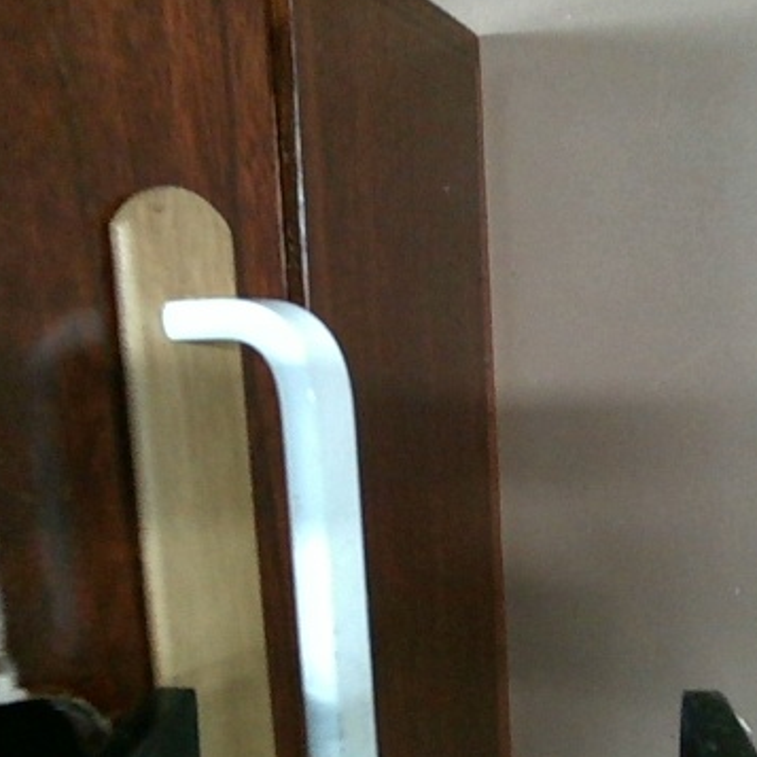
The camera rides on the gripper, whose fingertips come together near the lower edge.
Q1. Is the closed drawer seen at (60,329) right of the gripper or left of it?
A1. left

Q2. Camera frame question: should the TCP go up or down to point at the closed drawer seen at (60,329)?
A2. up

